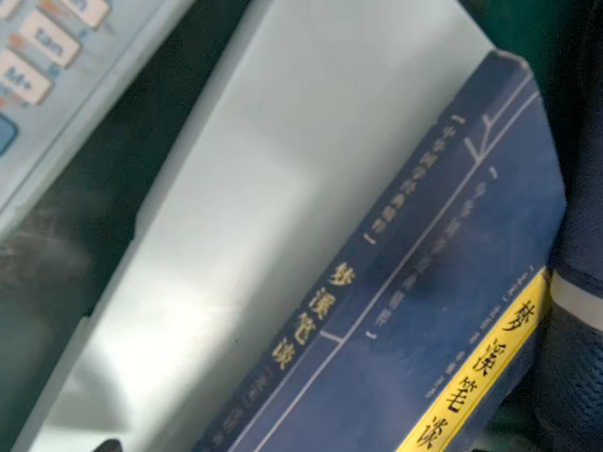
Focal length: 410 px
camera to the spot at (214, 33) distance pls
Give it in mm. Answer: 96 mm
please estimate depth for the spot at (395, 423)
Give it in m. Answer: 0.132 m
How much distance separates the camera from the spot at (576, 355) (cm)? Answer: 14.1 cm
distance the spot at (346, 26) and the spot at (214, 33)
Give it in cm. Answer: 3.2 cm
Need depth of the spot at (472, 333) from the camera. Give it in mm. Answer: 130 mm
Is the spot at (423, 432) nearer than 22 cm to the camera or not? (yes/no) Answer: Yes
